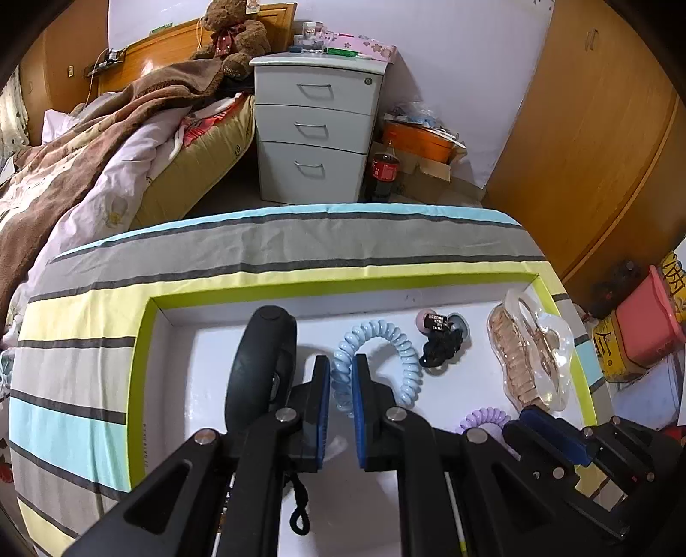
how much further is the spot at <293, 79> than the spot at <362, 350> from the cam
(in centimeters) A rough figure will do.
roughly 42cm
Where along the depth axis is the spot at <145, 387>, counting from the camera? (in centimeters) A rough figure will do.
roughly 10cm
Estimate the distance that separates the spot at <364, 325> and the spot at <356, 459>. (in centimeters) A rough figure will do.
roughly 7cm
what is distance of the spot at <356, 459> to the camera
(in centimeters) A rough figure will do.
roughly 12cm
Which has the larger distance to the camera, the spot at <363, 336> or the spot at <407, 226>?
the spot at <407, 226>
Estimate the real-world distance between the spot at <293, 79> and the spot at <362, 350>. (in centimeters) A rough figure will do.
roughly 80cm
